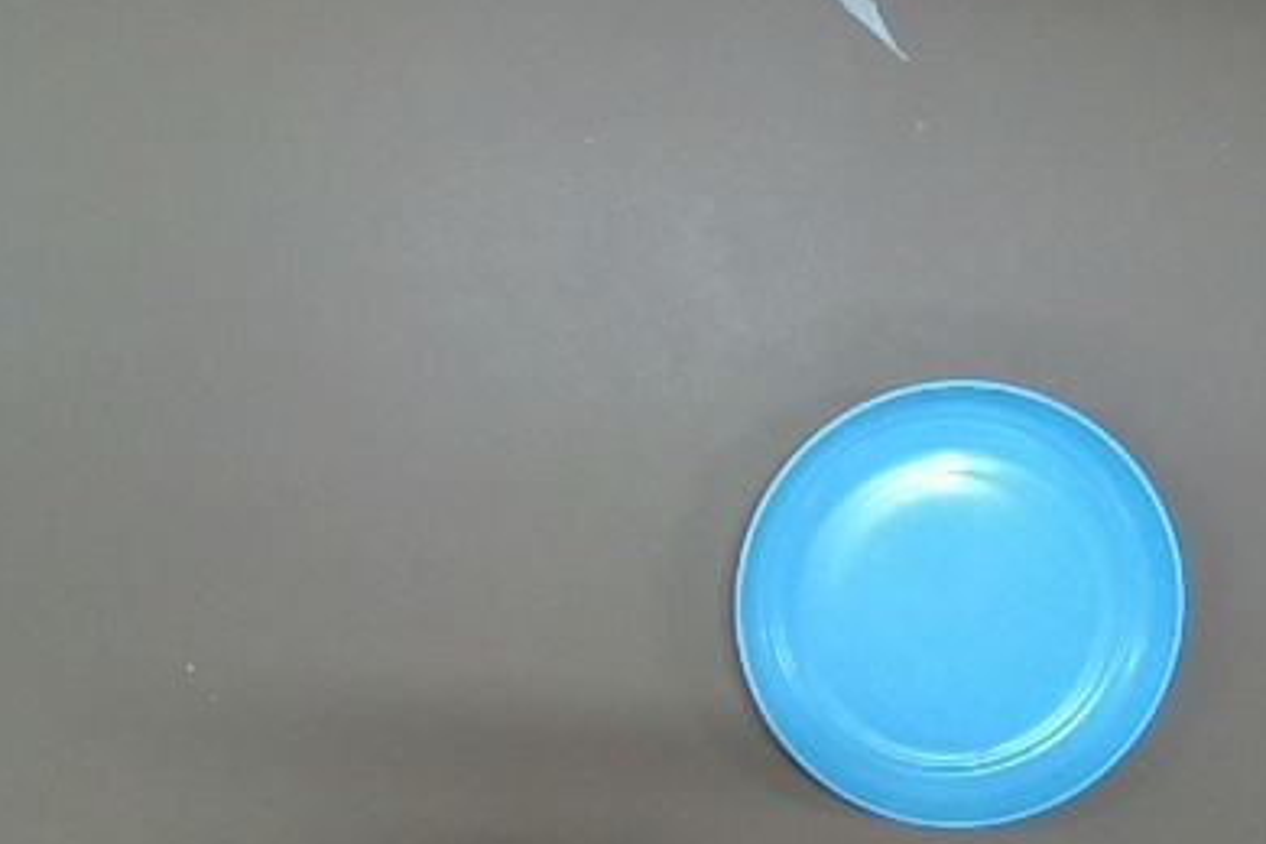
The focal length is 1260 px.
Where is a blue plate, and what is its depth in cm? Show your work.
Location: (962, 556)
Edge pixels: (738, 603), (1183, 603)
Size in pixels = 1183 - 738 = 445 px
Actual size ≈ 19.5 cm
Depth = focal length * actual size / size in pixels = 1260 * 19.5 / 445 = 55.2 cm
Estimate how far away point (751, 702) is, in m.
0.58
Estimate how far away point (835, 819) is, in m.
0.58
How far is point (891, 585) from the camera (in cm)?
56.4
